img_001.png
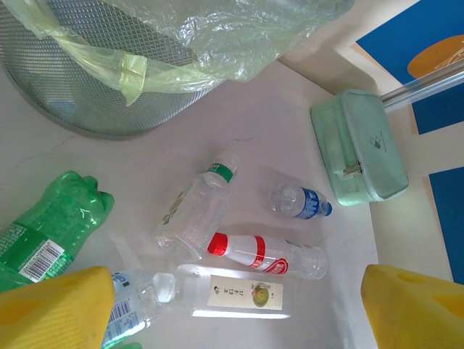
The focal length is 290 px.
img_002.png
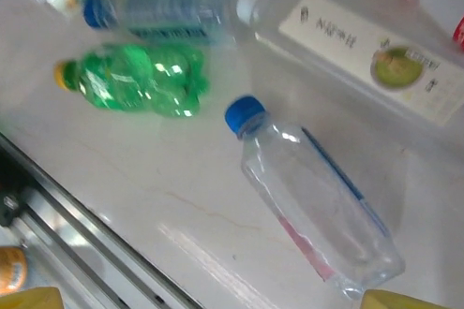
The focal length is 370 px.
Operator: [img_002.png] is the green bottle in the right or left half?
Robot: left
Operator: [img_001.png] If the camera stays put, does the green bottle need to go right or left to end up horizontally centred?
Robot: right
